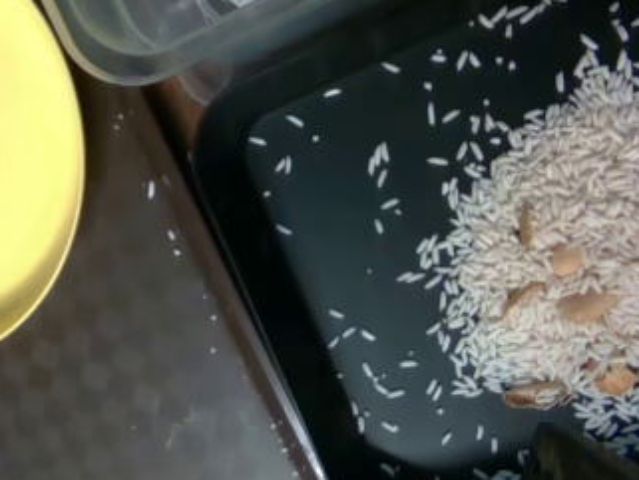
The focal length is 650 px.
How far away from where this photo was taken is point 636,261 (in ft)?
0.790

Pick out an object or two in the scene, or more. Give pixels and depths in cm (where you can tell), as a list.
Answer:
- clear tub (104, 4)
- black tray (365, 243): 24.9 cm

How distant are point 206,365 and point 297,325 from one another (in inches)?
1.66

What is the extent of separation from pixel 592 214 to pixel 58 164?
19.9 centimetres

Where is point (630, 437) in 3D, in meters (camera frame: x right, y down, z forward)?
(0.108, 0.070, 0.253)

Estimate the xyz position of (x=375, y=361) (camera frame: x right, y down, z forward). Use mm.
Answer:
(20, 47, 256)

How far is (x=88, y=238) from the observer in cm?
25.7

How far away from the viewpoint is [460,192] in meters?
0.243

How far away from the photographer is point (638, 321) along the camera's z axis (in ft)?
0.802

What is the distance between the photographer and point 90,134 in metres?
0.249

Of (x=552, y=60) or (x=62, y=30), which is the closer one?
(x=62, y=30)

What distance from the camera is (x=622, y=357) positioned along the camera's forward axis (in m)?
0.247

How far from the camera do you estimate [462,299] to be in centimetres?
25.0

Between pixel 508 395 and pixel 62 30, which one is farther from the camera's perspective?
pixel 508 395

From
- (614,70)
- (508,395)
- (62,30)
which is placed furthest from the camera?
(508,395)

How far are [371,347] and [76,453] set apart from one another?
139mm

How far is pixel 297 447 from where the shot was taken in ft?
0.866

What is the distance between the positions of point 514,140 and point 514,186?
0.052 ft
